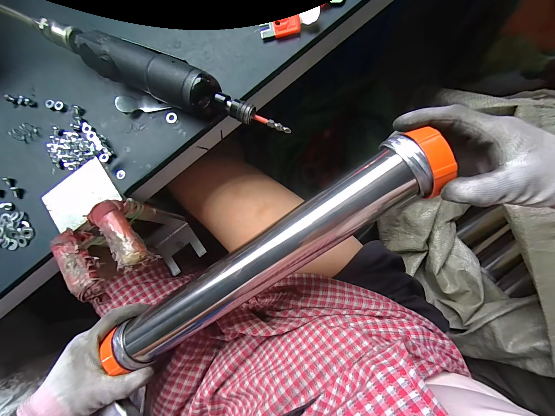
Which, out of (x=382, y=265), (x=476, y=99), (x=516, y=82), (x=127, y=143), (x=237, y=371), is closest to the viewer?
(x=127, y=143)

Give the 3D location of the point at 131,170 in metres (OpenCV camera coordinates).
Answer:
(-0.156, -0.041, 0.251)

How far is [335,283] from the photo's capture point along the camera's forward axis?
0.301m

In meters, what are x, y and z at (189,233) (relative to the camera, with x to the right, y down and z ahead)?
(-0.136, 0.039, 0.362)

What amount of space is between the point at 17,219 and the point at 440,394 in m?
0.422

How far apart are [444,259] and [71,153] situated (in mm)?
624

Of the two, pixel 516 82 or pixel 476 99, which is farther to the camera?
pixel 516 82

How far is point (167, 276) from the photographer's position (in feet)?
1.139

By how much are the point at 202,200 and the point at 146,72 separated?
0.155 metres

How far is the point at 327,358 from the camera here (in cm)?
23.8

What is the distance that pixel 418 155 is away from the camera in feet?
0.616

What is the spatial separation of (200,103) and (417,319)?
1.140ft

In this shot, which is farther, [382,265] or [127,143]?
[382,265]

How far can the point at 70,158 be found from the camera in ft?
0.810

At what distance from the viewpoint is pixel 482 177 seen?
182 mm

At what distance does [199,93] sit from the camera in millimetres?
220

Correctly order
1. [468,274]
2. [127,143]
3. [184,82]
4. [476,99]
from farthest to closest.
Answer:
[468,274], [476,99], [127,143], [184,82]

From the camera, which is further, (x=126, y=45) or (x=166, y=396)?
(x=166, y=396)

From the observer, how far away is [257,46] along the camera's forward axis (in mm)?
254

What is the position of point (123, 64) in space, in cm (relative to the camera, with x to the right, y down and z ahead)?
(-14.1, -13.2, 21.5)

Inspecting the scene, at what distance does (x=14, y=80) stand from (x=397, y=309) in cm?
52.3

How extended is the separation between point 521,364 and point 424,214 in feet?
1.030

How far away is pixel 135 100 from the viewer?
0.251 metres
